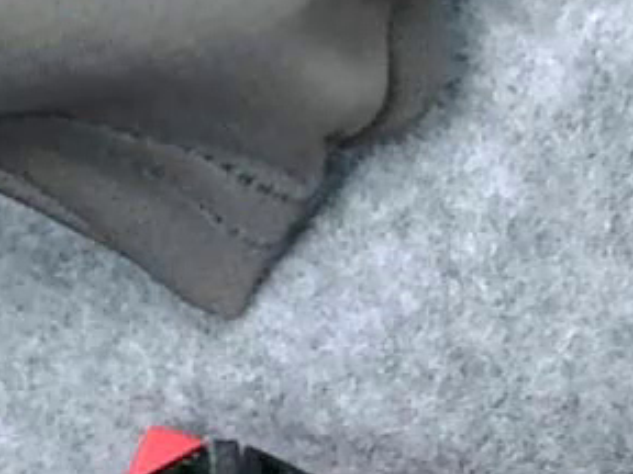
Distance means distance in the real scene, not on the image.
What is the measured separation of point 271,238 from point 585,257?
0.152ft

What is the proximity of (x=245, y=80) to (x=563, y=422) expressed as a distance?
0.07m

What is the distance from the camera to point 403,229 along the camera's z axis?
139mm

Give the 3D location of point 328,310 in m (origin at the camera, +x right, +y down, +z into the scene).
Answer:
(0.002, 0.010, 0.138)

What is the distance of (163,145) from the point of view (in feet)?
0.39

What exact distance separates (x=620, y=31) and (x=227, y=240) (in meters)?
0.06

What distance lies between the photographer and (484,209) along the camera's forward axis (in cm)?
14.1

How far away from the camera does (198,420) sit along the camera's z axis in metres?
0.14

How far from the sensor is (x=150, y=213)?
126mm

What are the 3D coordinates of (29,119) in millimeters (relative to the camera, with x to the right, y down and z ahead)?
(-32, -13, 112)

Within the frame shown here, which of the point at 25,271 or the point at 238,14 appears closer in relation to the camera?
the point at 238,14

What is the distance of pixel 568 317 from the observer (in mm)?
142

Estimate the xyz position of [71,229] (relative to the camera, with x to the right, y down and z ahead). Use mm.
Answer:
(-32, -1, 131)

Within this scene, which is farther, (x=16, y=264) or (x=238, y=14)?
(x=16, y=264)

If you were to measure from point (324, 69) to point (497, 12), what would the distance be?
0.04 metres

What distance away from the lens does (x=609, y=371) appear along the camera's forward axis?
14.3cm

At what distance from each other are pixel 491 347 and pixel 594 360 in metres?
0.01

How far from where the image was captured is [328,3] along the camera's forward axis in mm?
102

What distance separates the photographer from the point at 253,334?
0.446 ft
